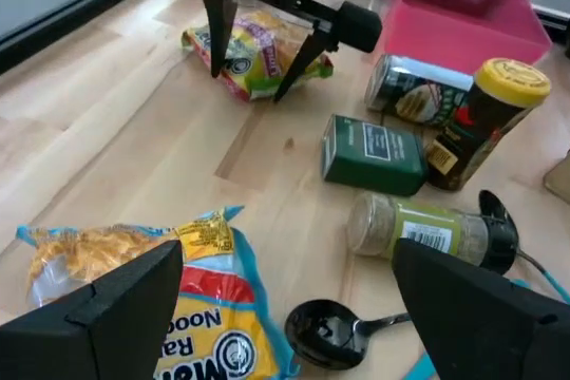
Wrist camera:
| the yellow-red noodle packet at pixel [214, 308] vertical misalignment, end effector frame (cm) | 5.9 down |
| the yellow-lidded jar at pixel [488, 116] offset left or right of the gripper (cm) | 16.0 to the right |
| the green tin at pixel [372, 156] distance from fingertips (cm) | 19.4 |
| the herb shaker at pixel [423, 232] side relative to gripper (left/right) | right |
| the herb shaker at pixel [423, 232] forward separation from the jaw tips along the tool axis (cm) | 10.6 |
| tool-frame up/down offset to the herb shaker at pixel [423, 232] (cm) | 4.5 down |
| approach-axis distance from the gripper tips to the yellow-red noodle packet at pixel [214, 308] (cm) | 4.7 |
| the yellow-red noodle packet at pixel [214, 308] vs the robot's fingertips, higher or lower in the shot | lower |
